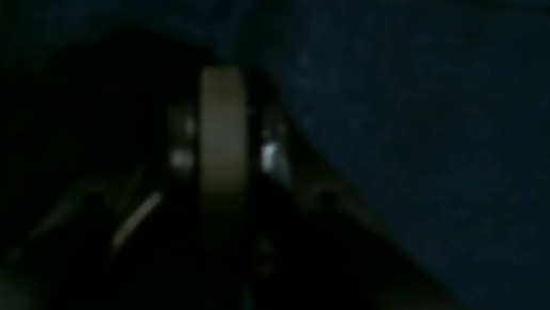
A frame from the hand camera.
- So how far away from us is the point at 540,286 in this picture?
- 156 millimetres
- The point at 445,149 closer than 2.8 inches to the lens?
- No
